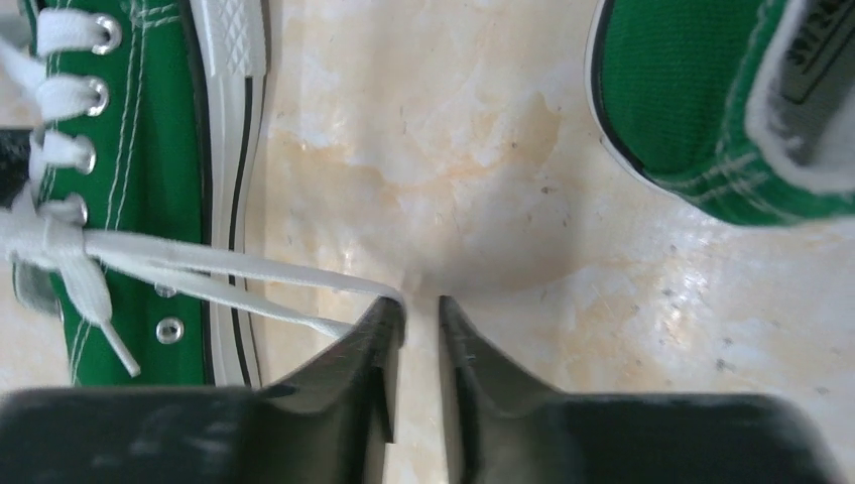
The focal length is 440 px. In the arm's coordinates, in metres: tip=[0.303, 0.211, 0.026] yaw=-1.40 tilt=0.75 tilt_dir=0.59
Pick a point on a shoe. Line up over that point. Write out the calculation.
Shoe: pixel (720, 76)
Spot straight below the gripper: (426, 296)
Offset right in the picture ≈ 0.069 m
Offset up in the picture ≈ 0.060 m
Picture right, in the arm's axes = (cos(yaw), sin(yaw)) = (cos(-1.40), sin(-1.40)) = (0.170, -0.985)
Picture up, in the arm's axes = (-sin(yaw), cos(yaw)) = (0.985, 0.170)
Move = offset right × picture right + offset up × picture up = 0.069 × (0.170, -0.985) + 0.060 × (0.985, 0.170) = (0.071, -0.058) m
New position = tip + move = (0.303, 0.211) + (0.071, -0.058) = (0.374, 0.153) m
Length of the move = √(0.071² + (-0.058)²) = 0.092 m
Lined up to begin with (within 0.02 m)? 0.092 ≥ 0.02, so no
